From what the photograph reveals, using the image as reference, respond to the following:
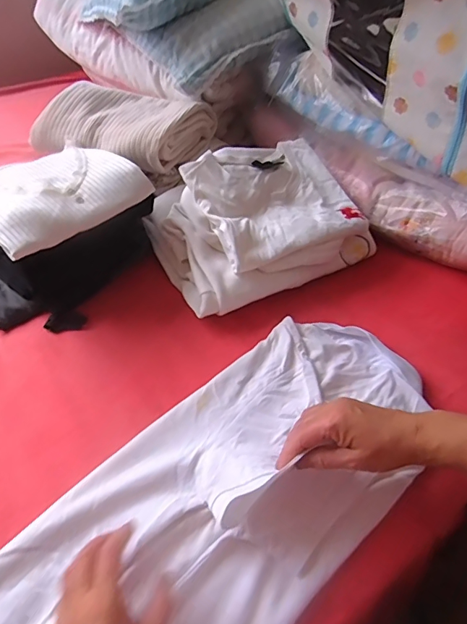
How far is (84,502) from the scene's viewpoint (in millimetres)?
500

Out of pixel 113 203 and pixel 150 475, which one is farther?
pixel 113 203

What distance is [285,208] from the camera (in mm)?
688

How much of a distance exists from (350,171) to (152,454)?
55.6 cm

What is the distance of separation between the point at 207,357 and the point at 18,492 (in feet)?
0.909

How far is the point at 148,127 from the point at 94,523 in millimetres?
567

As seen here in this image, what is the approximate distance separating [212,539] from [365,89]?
0.644 m

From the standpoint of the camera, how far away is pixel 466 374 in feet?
2.040

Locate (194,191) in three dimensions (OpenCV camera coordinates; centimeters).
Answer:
(-6.0, -18.4, 66.7)

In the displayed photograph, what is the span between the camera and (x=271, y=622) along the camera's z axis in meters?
0.437

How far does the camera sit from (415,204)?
695 millimetres

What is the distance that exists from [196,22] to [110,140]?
0.259 meters

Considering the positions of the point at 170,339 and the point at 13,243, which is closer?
the point at 13,243

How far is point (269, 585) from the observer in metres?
0.454

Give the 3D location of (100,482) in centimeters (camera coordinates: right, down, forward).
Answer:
(-15.1, 19.1, 51.4)

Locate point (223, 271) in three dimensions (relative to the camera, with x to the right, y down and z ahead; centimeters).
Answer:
(-1.5, -6.1, 64.7)

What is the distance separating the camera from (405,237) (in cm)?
72.2

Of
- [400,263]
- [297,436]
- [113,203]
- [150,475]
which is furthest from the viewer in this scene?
[400,263]

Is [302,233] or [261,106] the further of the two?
[261,106]

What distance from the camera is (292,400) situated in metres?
0.573

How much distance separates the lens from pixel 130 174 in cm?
63.5

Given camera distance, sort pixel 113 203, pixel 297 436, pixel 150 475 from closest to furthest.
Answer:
pixel 297 436 < pixel 150 475 < pixel 113 203

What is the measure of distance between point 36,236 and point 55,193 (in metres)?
0.076
